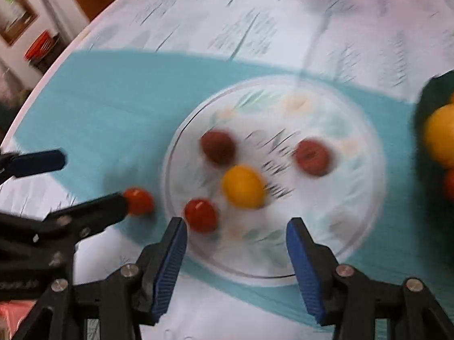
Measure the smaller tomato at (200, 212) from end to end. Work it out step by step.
True span ≈ 2.7 cm
Edge pixels: (200, 199), (200, 233)
Span in the image = 233 − 199 = 34 px
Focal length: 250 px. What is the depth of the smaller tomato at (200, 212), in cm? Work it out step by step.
Distance = focal length × true span / span in the image = 250 × 2.7 / 34 = 19.9 cm
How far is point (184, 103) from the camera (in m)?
0.264
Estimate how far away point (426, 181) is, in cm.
15.0
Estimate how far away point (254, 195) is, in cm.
17.8
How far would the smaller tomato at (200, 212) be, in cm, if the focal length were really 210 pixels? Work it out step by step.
Distance = focal length × true span / span in the image = 210 × 2.7 / 34 = 16.7 cm
